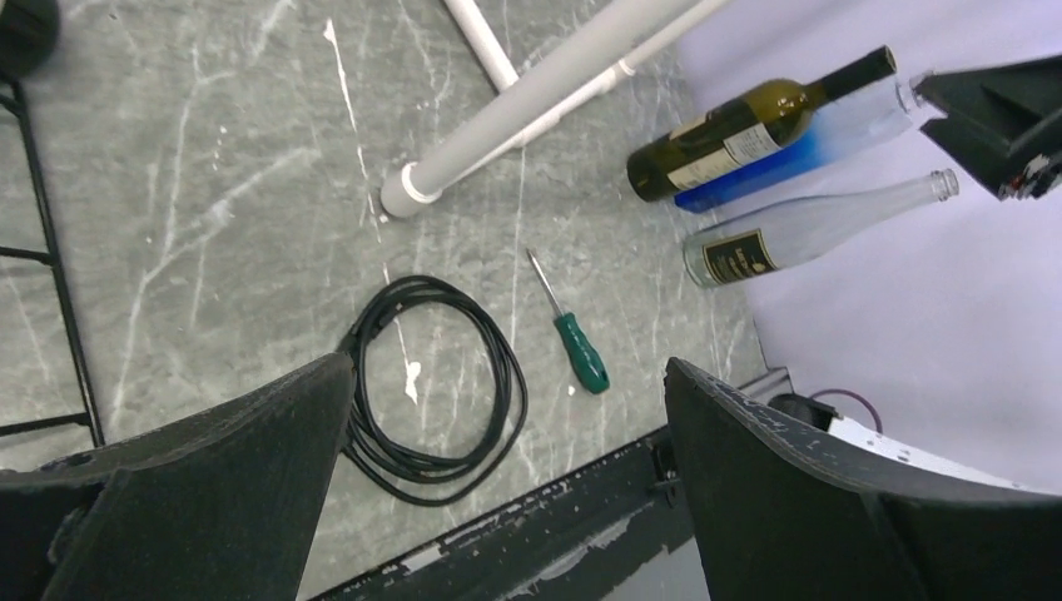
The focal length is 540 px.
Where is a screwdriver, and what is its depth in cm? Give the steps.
Location: (584, 357)
Edges: (529, 247), (601, 392)
Apparent span = √((601 − 529)² + (392 − 247)²) = 162 px
Physical span ≈ 16.1 cm
Distance = focal length × physical span ÷ apparent span = 540 × 16.1 ÷ 162 = 53.7 cm
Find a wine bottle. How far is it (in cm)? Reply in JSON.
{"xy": [872, 115], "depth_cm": 57.4}
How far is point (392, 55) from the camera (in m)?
0.486
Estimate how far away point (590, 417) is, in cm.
54.9
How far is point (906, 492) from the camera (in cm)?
6.2
